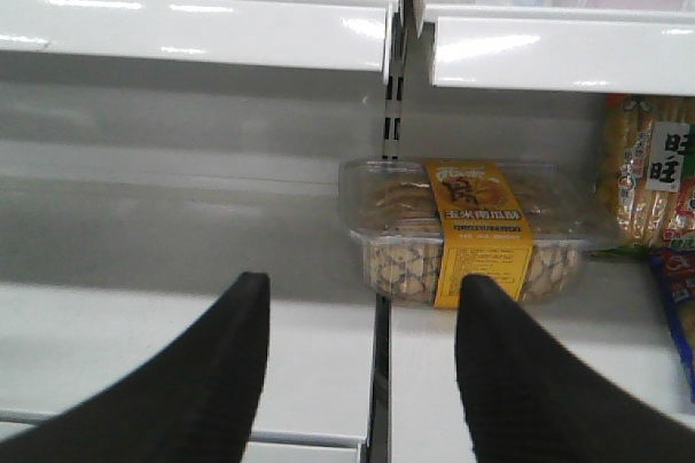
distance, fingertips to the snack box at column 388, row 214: 376 millimetres
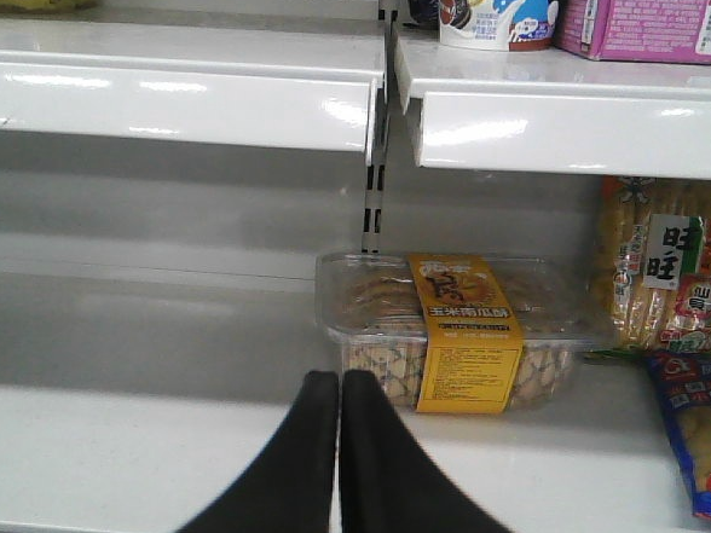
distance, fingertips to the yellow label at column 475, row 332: 350 millimetres
